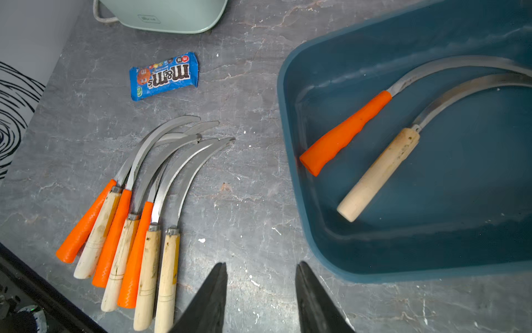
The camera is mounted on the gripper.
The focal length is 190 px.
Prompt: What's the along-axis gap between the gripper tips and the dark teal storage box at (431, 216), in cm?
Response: 11.5 cm from the fingertips.

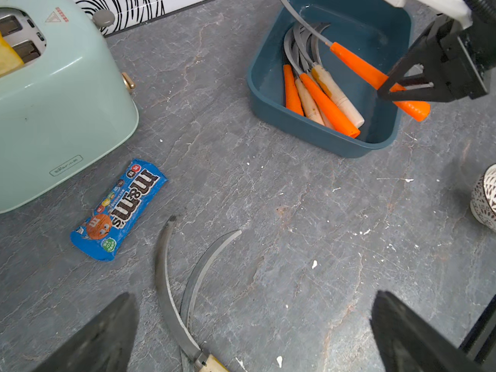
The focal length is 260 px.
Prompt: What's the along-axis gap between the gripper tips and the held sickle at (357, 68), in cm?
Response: 28.5 cm from the fingertips.

